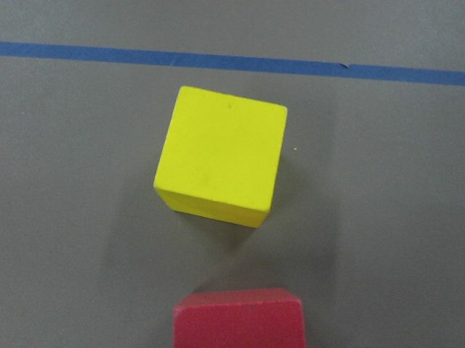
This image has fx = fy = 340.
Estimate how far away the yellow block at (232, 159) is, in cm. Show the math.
True size ≈ 5.0 cm
Endpoints: (164, 145), (276, 168)
Size in the image = √((276 - 164)² + (168 - 145)²) = 114 px
Distance from the camera = focal length × true size / size in the image = 340 × 5.0 / 114 = 14.9 cm
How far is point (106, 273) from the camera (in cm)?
18.6
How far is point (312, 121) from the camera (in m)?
0.21
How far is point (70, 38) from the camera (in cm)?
22.2
